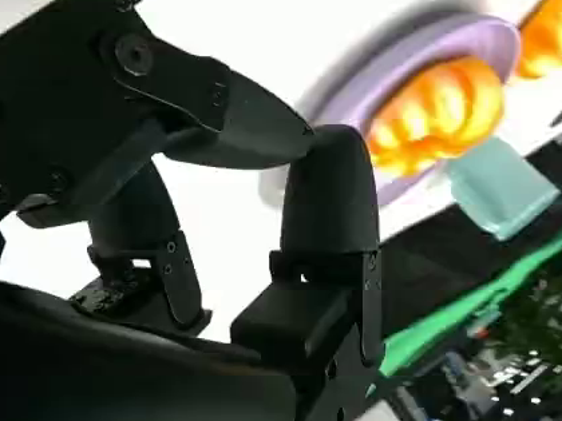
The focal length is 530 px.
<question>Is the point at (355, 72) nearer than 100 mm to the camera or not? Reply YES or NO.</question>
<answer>NO</answer>
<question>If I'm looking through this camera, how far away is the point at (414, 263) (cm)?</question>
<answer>98.1 cm</answer>
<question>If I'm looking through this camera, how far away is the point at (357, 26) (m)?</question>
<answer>0.272 m</answer>
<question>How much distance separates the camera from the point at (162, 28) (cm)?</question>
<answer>20.5 cm</answer>
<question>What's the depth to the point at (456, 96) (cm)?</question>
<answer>32.7 cm</answer>
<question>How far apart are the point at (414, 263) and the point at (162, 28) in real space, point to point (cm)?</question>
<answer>84.9 cm</answer>
